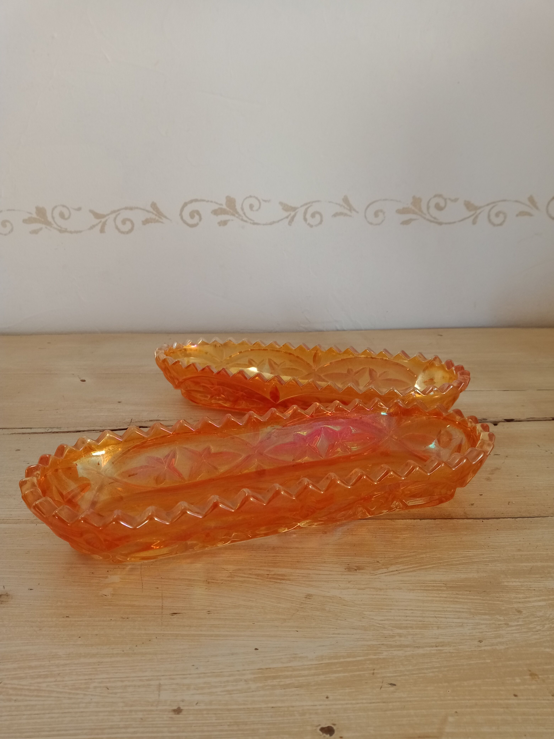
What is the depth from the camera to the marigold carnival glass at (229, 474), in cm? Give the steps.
Edges: (29, 510), (491, 435)
Actual size parallel to the image plane: about 23.2 cm
Size in the image = sqrt((491 - 29)^2 + (510 - 435)^2) = 468 px
Focal length: about 580 px
Distance = focal length * actual size / size in the image = 580 * 23.2 / 468 = 28.8 cm
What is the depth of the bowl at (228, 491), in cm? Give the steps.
Edges: (33, 513), (487, 427)
Actual size parallel to the image plane: about 22.9 cm
Size in the image = sqrt((487 - 33)^2 + (513 - 427)^2) = 462 px
Distance = focal length * actual size / size in the image = 580 * 22.9 / 462 = 28.7 cm
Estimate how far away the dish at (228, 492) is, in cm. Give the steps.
Edges: (32, 513), (487, 427)
Actual size parallel to the image plane: about 22.9 cm
Size in the image = sqrt((487 - 32)^2 + (513 - 427)^2) = 463 px
Distance = focal length * actual size / size in the image = 580 * 22.9 / 463 = 28.7 cm
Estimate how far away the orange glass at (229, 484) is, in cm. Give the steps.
Edges: (32, 513), (487, 427)
Actual size parallel to the image plane: about 22.9 cm
Size in the image = sqrt((487 - 32)^2 + (513 - 427)^2) = 463 px
Distance = focal length * actual size / size in the image = 580 * 22.9 / 463 = 28.7 cm
